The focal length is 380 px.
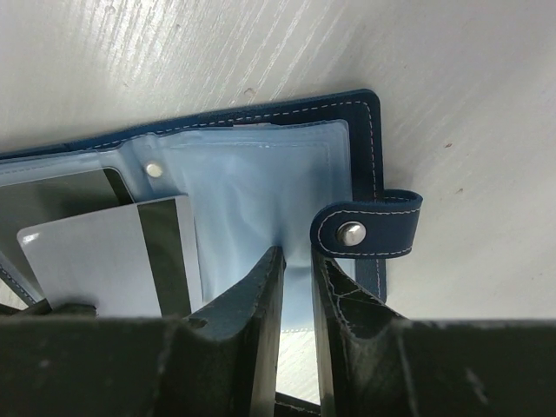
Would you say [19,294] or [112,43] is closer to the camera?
[112,43]

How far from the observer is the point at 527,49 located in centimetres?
10.9

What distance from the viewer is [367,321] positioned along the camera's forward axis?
0.07m

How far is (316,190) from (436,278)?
7.7 centimetres

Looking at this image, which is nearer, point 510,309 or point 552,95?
point 552,95

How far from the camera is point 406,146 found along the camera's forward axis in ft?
0.42

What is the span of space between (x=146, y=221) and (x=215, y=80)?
56mm

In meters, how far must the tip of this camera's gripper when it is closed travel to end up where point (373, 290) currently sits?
0.04

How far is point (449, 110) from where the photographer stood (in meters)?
0.12

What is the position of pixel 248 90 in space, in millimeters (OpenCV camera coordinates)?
(-9, -37, 119)

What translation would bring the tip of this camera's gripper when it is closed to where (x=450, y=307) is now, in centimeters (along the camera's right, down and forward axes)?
(7.7, 3.1, 2.8)

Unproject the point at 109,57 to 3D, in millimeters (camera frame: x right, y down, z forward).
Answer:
(-50, -45, 115)

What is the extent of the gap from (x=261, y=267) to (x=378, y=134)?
58 mm

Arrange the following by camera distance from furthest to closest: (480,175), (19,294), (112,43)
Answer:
(19,294)
(480,175)
(112,43)

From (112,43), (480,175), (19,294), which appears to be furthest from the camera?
(19,294)

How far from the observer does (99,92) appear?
12.1cm

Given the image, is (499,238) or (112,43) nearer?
(112,43)

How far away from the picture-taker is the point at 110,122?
127 millimetres

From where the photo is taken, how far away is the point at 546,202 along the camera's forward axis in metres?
0.14

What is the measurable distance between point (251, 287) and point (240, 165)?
47 mm

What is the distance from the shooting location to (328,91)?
119 millimetres

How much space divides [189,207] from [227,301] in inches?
2.34

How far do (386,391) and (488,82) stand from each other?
0.369 ft

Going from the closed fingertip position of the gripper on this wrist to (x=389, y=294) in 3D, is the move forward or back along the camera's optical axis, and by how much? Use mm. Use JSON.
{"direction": "forward", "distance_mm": 23}

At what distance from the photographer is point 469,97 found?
0.12 metres

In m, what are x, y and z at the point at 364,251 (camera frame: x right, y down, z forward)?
(0.029, 0.015, 0.126)

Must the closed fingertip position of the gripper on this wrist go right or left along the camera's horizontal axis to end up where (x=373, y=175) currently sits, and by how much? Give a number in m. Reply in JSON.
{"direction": "right", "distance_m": 0.027}
